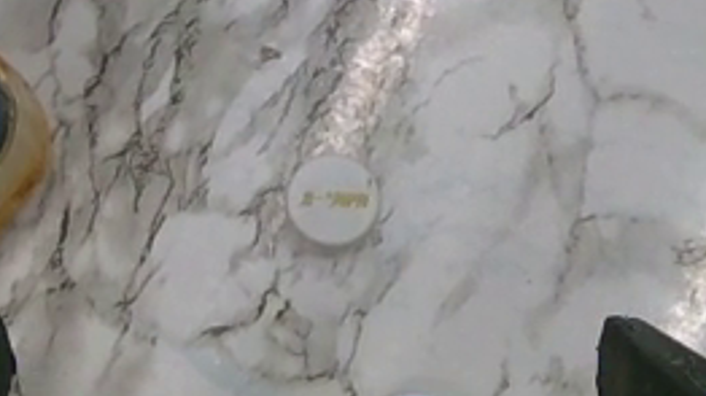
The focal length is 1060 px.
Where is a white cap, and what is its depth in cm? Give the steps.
Pixel: (332, 195)
Edge pixels: (301, 167), (367, 234)
Size in the image = sqrt((367 - 301)**2 + (234 - 167)**2) = 94 px
True size ~ 2.9 cm
Distance from the camera = focal length * true size / size in the image = 1060 * 2.9 / 94 = 32.7 cm
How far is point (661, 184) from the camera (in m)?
0.343
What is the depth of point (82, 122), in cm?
34.0
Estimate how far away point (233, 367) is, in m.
0.328
